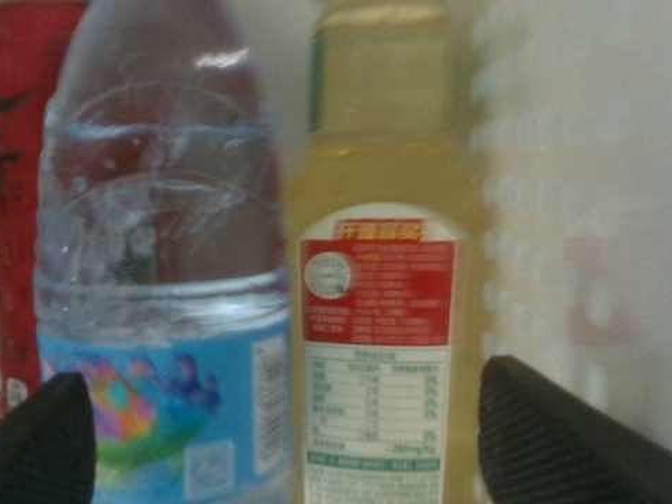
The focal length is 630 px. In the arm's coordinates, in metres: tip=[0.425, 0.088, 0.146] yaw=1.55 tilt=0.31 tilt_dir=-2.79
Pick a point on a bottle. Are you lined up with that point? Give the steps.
Bottle: pixel (164, 273)
Spot straight below the gripper: (318, 323)
Error right in the image ≈ -0.038 m
Error up in the image ≈ 0.022 m
Image right, in the arm's axes = (cos(yaw), sin(yaw)) = (cos(1.55), sin(1.55)) = (0.021, 1.000)
Image up, in the arm's axes = (-sin(yaw), cos(yaw)) = (-1.000, 0.021)
Move = error right * image right + error up * image up = -0.038 * (0.021, 1.000) + 0.022 * (-1.000, 0.021) = (-0.023, -0.038) m
New position = tip + move = (0.425, 0.088) + (-0.023, -0.038) = (0.402, 0.050) m
Distance to move = sqrt((-0.023)^2 + (-0.038)^2) = 0.044 m
Lined up (within 0.02 m)? 0.044 >= 0.02, so no
